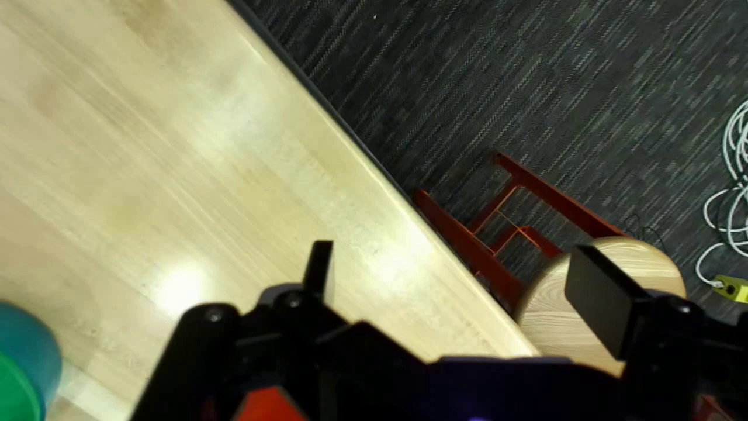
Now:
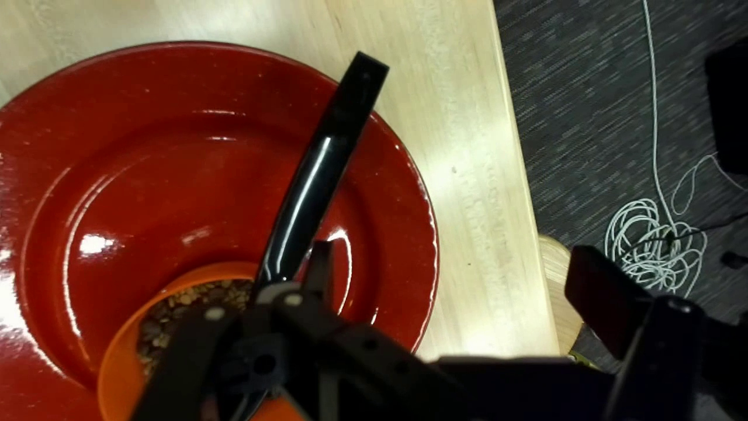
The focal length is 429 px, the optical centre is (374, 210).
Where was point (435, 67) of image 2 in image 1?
[412, 303]
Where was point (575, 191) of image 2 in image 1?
[668, 116]
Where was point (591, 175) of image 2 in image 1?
[682, 93]
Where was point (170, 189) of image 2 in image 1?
out of view
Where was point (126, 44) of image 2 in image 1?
hidden
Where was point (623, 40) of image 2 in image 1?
out of view
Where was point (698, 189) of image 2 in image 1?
out of view
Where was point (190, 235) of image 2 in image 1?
out of view
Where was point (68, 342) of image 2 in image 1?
out of view
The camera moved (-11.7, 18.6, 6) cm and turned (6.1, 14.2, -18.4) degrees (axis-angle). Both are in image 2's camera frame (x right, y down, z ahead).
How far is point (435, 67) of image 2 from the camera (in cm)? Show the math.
Match in image 1: (412, 303)
Lens distortion: small
With the camera's turn undone = (412, 303) rotated by (-6.1, -14.2, 18.4) degrees = (266, 344)
Shift in y = 344 − 67 = 277 px
Pixels from centre = 344 − 210 = 134 px
Depth = (focal length × move down − pixels from centre × move ahead) ÷ shift = (429 × 18.6 − 134 × 6) ÷ 277 = (7979.4 − 804) ÷ 277 = 7175.4 ÷ 277 = 25.9 cm
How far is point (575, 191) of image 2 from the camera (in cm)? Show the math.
Match in image 1: (668, 116)
Lens distortion: small
With the camera's turn undone = (668, 116) rotated by (-6.1, -14.2, 18.4) degrees = (537, 240)
Shift in y = 240 − 191 = 49 px
Pixels from centre = 240 − 210 = 30 px
Depth = (focal length × move down − pixels from centre × move ahead) ÷ shift = (429 × 18.6 − 30 × 6) ÷ 49 = (7979.4 − 180) ÷ 49 = 7799.4 ÷ 49 = 159.2 cm
